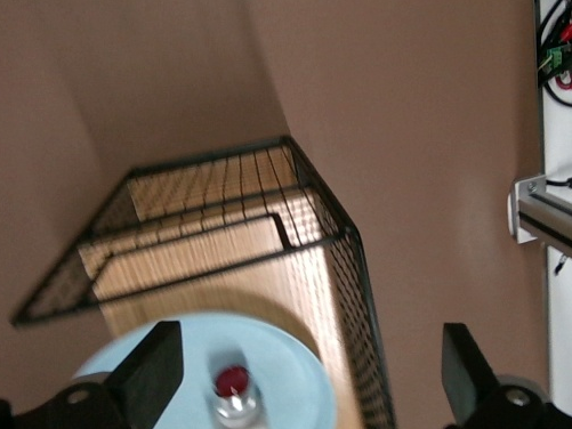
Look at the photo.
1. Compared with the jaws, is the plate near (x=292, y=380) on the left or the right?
Left
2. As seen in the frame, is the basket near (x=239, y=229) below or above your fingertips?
Above
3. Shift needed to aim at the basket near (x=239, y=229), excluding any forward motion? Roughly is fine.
Left: 47 mm / up: 27 mm
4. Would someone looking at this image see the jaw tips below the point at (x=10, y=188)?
Yes
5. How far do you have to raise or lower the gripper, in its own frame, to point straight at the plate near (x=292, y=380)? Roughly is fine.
Down: 99 mm
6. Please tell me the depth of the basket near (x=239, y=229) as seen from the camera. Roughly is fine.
About 251 mm
